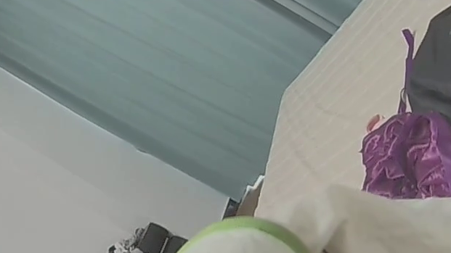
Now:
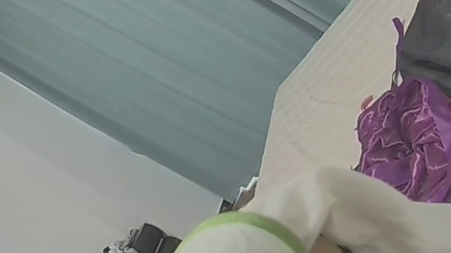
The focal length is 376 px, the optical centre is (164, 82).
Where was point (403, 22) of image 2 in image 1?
[413, 37]
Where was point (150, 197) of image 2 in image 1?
[156, 196]
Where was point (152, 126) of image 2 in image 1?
[158, 125]
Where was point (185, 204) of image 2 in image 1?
[191, 204]
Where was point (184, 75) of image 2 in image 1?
[189, 75]
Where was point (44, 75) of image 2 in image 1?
[49, 74]
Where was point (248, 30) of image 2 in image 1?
[254, 30]
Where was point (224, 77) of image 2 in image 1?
[230, 77]
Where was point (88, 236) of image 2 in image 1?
[94, 236]
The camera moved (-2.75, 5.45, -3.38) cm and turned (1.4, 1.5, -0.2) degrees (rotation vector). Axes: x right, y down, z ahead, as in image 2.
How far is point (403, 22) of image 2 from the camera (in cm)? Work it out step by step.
Match in image 1: (413, 37)
Lens distortion: too large to triangulate
Depth by eye ≈ 82.2 cm
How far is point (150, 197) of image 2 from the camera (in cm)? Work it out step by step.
Match in image 1: (156, 196)
Lens distortion: small
Without the rotation = (156, 196) rotated by (-1.4, -1.5, 0.2) degrees = (146, 206)
Disparity in y = 206 - 197 = 9 px, too small to triangulate
Depth by eye ≈ 259.1 cm
